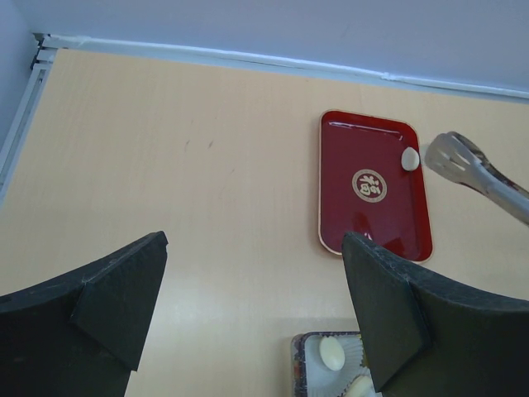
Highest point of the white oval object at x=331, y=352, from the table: 1.2 inches
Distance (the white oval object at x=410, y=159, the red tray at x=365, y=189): 3.6 inches
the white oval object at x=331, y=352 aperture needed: 1.1 inches
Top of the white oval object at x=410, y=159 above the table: 0.8 inches
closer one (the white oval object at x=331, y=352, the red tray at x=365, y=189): the white oval object
